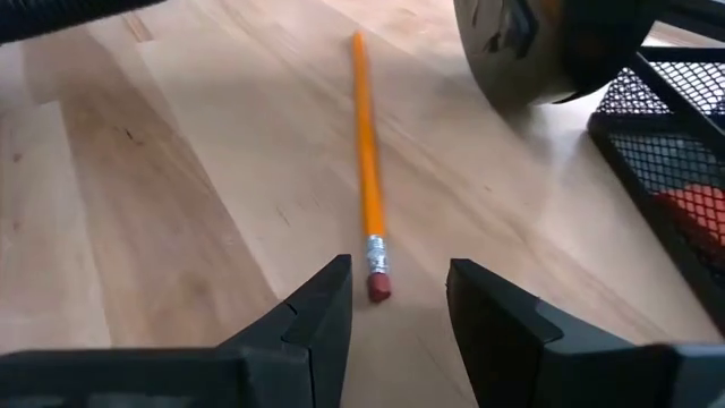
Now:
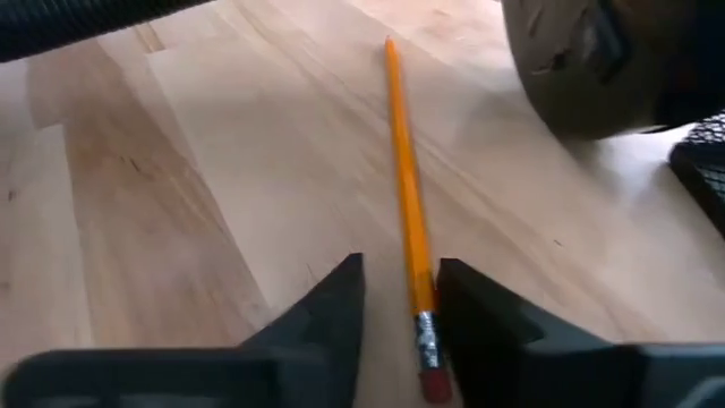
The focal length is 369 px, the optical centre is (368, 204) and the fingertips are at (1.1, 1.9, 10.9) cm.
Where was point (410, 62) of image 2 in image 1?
[376, 52]
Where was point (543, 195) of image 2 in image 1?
[483, 158]
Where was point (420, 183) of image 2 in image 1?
[378, 148]
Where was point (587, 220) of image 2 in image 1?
[518, 176]
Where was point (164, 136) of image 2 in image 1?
[153, 110]
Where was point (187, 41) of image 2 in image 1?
[172, 31]
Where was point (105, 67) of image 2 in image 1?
[98, 54]
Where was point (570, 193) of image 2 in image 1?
[506, 156]
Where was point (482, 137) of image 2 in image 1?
[436, 113]
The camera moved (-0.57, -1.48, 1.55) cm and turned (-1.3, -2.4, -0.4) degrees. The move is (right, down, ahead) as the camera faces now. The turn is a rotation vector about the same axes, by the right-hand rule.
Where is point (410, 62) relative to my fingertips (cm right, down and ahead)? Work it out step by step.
Match in image 1: (376, 52)
Lens distortion: small
Without the rotation = (376, 52) rotated by (1.3, 2.4, 0.4) degrees = (393, 42)
Disparity in y = 42 − 62 = -20 px
Pixels from centre = 42 − 204 = -162 px
Depth = (focal length × move down − pixels from centre × move ahead) ÷ disparity = (369 × (-1.48) − (-162) × 1.55) ÷ (-20) = (-546.12 − (-251.1)) ÷ (-20) = -295.02 ÷ (-20) = 14.8 cm
Right of the camera = (x − centre x) × depth ÷ focal length = (410 − 368) × 14.8 ÷ 369 = 1.7 cm
Down from the camera = (y − centre y) × depth ÷ focal length = (62 − 204) × 14.8 ÷ 369 = -5.7 cm
Offset = (right, down, depth) − fingertips = (1.7, -5.7, 14.8) − (1.1, 1.9, 10.9) = (0.6, -7.6, 3.9) cm
Between the fingers? no
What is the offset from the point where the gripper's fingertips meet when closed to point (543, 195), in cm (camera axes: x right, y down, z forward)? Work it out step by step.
Match in image 1: (483, 158)
Lens distortion: small
Without the rotation = (483, 158) rotated by (1.3, 2.4, 0.4) degrees = (501, 150)
Disparity in y = 150 − 195 = -45 px
Pixels from centre = 150 − 204 = -54 px
Depth = (focal length × move down − pixels from centre × move ahead) ÷ disparity = (369 × (-1.48) − (-54) × 1.55) ÷ (-45) = (-546.12 − (-83.7)) ÷ (-45) = -462.42 ÷ (-45) = 10.3 cm
Right of the camera = (x − centre x) × depth ÷ focal length = (543 − 368) × 10.3 ÷ 369 = 4.9 cm
Down from the camera = (y − centre y) × depth ÷ focal length = (195 − 204) × 10.3 ÷ 369 = -0.3 cm
Offset = (right, down, depth) − fingertips = (4.9, -0.3, 10.3) − (1.1, 1.9, 10.9) = (3.8, -2.2, -0.6) cm
Between the fingers? no
